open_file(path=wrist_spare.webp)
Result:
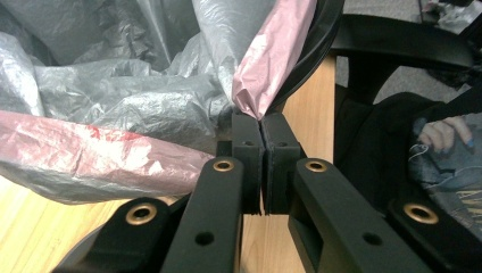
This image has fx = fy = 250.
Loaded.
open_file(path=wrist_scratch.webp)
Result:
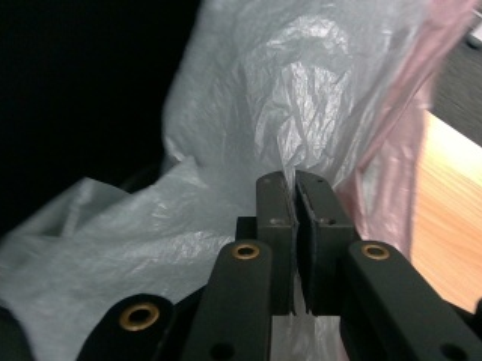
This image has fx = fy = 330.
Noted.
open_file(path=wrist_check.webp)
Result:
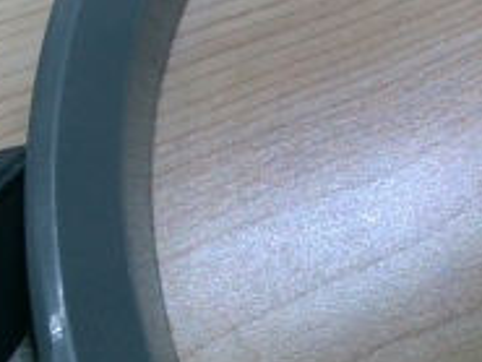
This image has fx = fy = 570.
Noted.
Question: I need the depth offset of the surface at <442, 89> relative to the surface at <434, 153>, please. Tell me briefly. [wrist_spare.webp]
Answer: Estimated 83.3 centimetres.

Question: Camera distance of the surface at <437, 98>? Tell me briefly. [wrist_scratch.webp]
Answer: I'd say 122.1 centimetres.

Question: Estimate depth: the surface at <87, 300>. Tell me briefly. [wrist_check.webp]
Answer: Around 7.1 centimetres.

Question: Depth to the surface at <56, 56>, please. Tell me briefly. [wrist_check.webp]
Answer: Maybe 8.4 centimetres.

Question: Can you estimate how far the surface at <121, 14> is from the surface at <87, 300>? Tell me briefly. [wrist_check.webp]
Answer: Best guess: 4.4 centimetres.

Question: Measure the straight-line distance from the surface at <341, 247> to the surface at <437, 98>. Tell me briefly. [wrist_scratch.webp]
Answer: Around 140.3 centimetres, point to point.

